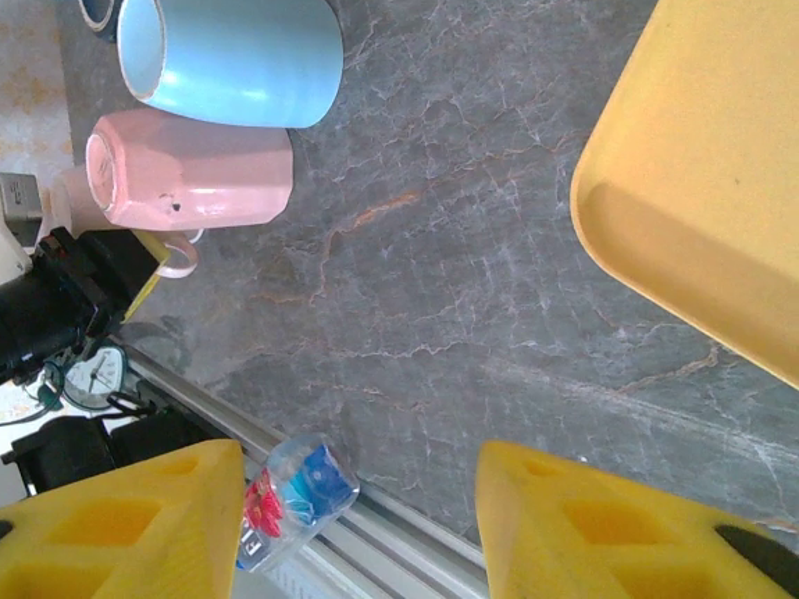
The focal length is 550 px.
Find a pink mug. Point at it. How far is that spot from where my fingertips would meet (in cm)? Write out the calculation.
Where the fingertips would meet: at (362, 465), depth: about 9.3 cm
Pink mug: at (193, 179), depth: about 32.1 cm
Forward = object depth - fingertip depth = 32.1 - 9.3 = 22.8 cm
Right of the fingertips: about -9.9 cm
Down from the fingertips: about -8.3 cm
Distance = sqrt(forward^2 + right^2 + down^2) = sqrt(22.8^2 + (-9.9)^2 + (-8.3)^2) = 26.2 cm
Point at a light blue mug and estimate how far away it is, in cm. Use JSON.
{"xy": [231, 50], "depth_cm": 27.3}
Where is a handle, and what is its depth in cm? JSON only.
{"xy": [177, 259], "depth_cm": 42.7}
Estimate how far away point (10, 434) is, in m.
0.735
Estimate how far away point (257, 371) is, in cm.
44.3
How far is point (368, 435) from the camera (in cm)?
35.3
